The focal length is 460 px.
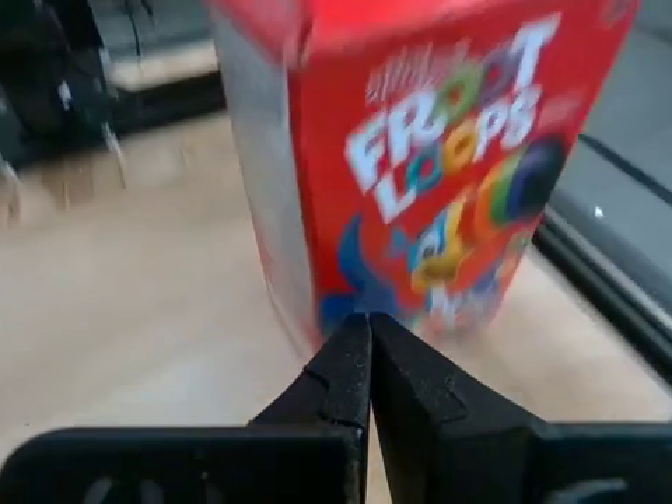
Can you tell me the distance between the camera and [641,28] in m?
2.475

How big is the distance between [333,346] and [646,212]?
180.9 centimetres

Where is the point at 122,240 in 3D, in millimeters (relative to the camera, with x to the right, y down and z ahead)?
(-94, -5, 198)

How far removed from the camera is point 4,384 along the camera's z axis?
0.512 feet

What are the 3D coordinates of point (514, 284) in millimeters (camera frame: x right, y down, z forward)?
(70, 13, 178)

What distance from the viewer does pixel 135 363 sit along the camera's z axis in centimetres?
16.0

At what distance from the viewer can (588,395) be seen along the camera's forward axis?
149mm

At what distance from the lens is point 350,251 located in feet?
0.321

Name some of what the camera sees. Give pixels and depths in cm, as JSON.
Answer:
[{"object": "red cereal box", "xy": [412, 168], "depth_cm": 9.1}]

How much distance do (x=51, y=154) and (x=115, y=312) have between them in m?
0.392

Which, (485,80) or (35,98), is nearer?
(485,80)

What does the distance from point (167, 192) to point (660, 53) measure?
2.854 meters

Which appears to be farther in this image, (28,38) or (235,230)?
(28,38)

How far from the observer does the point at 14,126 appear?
19.16 inches

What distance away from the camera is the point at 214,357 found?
0.529 feet

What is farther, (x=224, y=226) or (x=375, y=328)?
(x=224, y=226)

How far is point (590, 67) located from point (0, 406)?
198 mm

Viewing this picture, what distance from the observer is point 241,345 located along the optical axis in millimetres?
164
